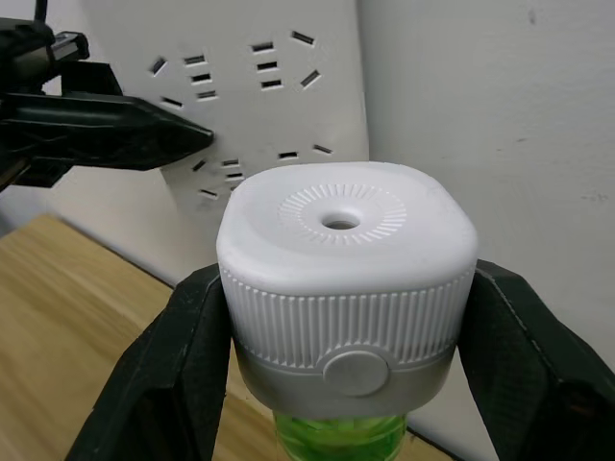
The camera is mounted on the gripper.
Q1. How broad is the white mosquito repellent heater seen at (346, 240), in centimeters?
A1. ~5 cm

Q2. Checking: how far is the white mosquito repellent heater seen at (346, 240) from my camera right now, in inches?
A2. ~3 in

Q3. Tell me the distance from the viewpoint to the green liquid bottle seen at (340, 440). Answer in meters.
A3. ~0.09 m

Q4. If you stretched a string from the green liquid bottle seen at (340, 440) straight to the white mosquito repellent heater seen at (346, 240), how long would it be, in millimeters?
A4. ~50 mm

